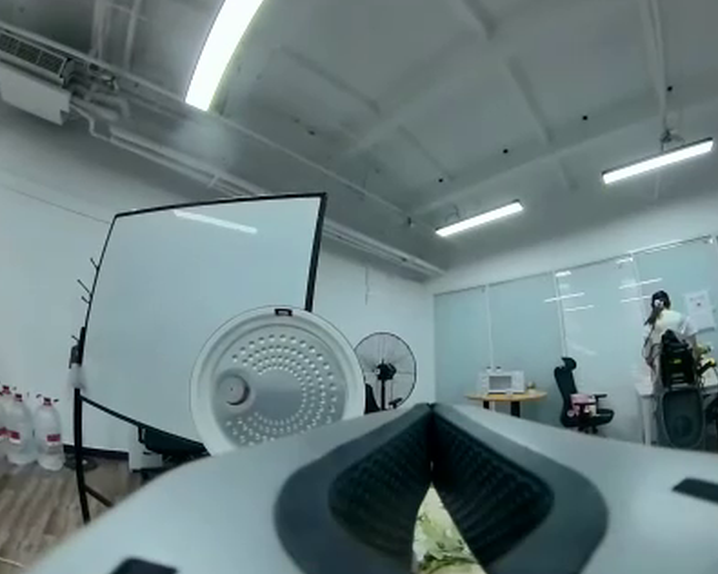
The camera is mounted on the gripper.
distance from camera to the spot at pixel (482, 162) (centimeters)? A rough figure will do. Approx. 318 centimeters.
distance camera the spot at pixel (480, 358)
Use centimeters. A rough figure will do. Approx. 376 centimeters.
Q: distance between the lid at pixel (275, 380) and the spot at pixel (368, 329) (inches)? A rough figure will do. Approx. 140 inches.
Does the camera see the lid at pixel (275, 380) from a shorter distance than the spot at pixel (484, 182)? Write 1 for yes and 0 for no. 1
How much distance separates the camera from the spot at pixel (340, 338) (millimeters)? Approx. 426 millimeters.
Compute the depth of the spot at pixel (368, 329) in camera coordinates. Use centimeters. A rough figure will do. Approx. 394 centimeters.
